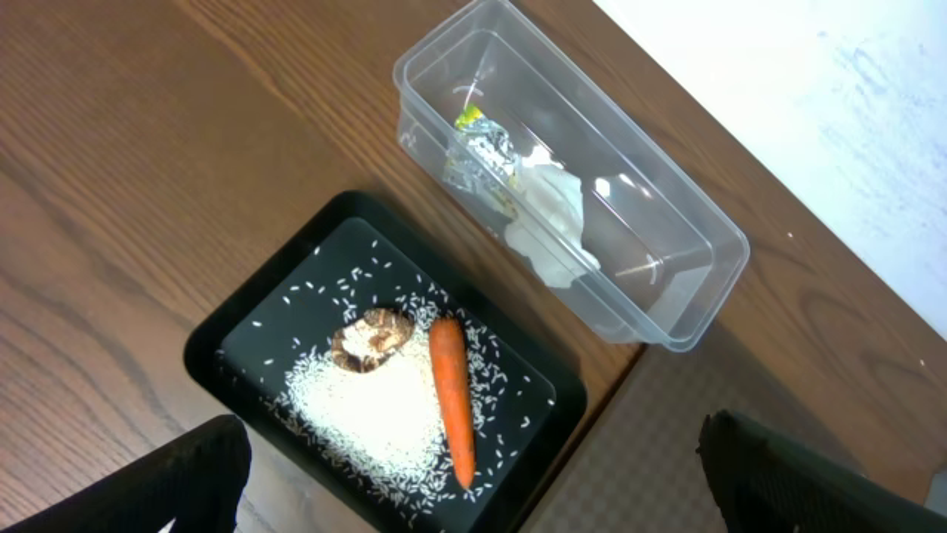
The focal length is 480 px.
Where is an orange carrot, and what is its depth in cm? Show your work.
Pixel: (449, 354)
Opposite edges: (443, 318), (467, 488)
Span in pixels = √((467 − 443)² + (488 − 318)²) = 172 px
Actual span ≈ 13.7 cm
Distance from the camera = focal length × actual span ÷ span in pixels = 480 × 13.7 ÷ 172 = 38.2 cm
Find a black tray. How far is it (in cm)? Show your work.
Pixel: (357, 231)
Opposite edges: (261, 269), (530, 494)
Span in pixels = √((530 − 261)² + (494 − 269)²) = 351 px
Actual span ≈ 28.6 cm
Distance from the camera = focal length × actual span ÷ span in pixels = 480 × 28.6 ÷ 351 = 39.1 cm
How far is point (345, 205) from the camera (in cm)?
41.3
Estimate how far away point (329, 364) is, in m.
0.39
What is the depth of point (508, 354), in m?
0.43
